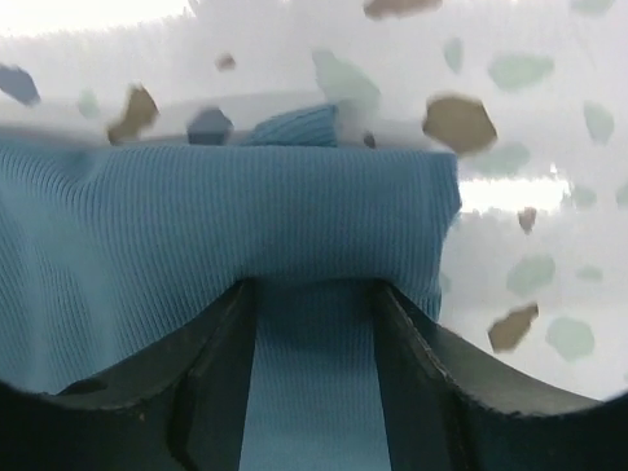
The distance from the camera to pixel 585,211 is 149mm.
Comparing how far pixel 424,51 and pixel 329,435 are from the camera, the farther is pixel 329,435.
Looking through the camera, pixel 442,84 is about 137mm away.
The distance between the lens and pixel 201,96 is 142mm.
